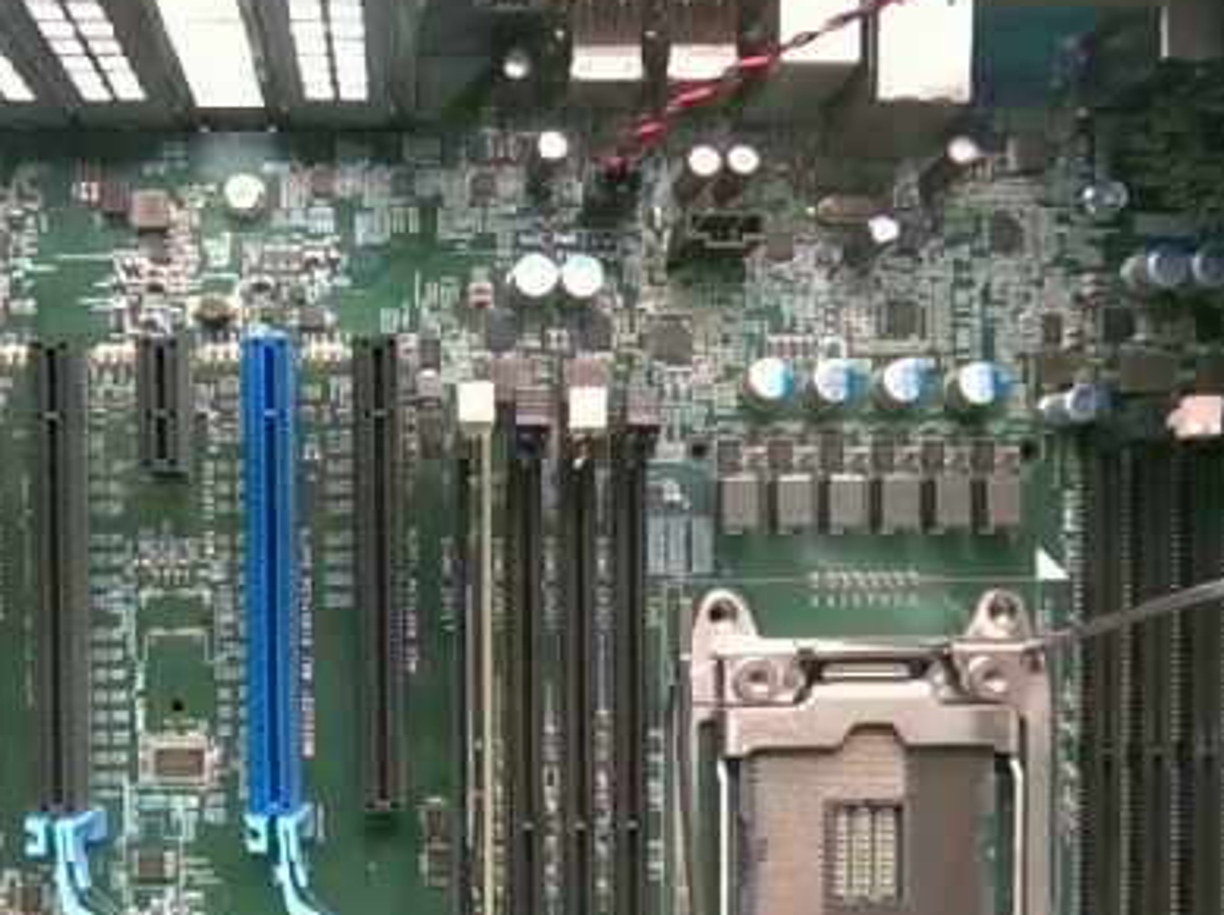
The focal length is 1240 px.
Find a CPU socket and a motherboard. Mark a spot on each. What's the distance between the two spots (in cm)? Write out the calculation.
CPU socket: at (866, 847), depth ≈ 24.6 cm
Motherboard: at (184, 627), depth ≈ 24.4 cm
Difference in the image plane ≈ 14.2 cm
Depth difference = 24.6 − 24.4 = 0.2 cm
Total distance = √(difference in the image plane² + depth difference²) = √(14.2² + 0.2²) = 14.2 cm
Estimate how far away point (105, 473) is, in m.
0.24
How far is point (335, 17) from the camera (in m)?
0.20
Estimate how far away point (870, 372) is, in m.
0.25
